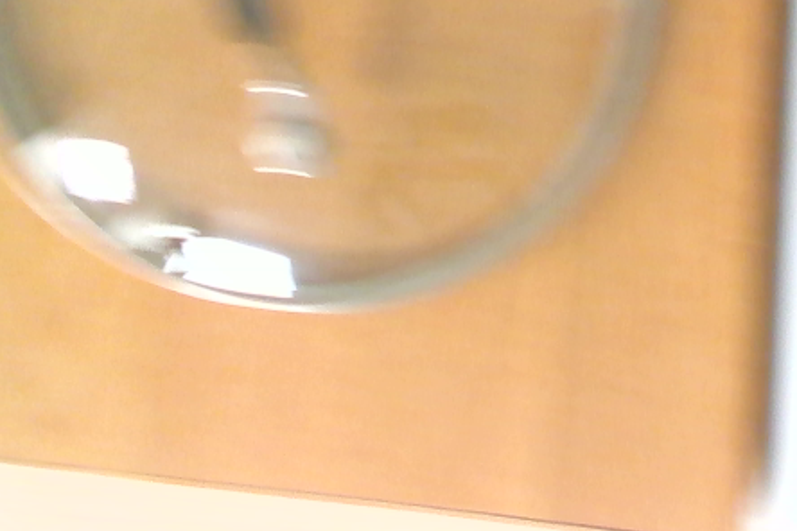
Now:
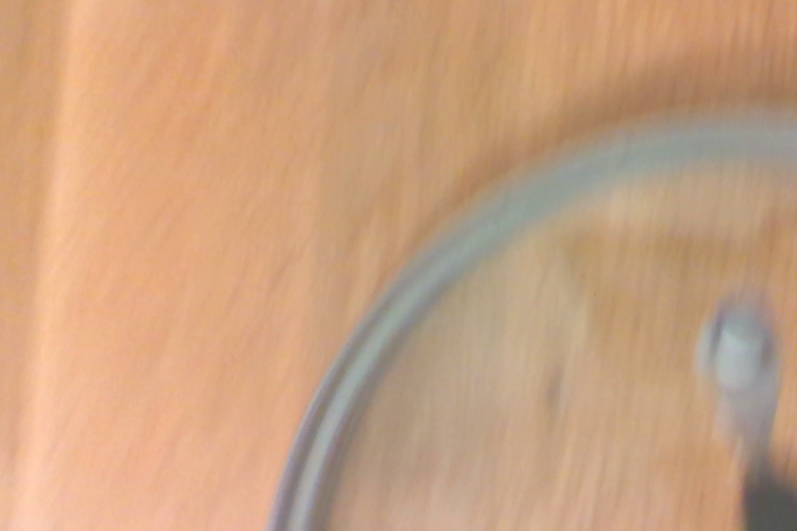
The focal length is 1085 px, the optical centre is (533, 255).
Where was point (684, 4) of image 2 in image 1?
out of view
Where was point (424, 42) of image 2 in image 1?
out of view
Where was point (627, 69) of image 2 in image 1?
out of view
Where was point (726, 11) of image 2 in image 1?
out of view
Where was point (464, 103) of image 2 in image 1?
out of view
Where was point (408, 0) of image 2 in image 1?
out of view
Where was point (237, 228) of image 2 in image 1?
out of view
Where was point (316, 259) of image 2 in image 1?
out of view
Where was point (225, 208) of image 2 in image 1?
out of view
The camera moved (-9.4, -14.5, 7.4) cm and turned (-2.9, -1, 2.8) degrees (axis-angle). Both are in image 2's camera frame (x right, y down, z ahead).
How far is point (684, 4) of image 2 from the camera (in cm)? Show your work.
In image 1: out of view, so can't triangulate
Depth by eye ~ 20.1 cm
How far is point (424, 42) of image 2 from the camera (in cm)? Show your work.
In image 1: out of view, so can't triangulate
Depth by eye ~ 20.3 cm
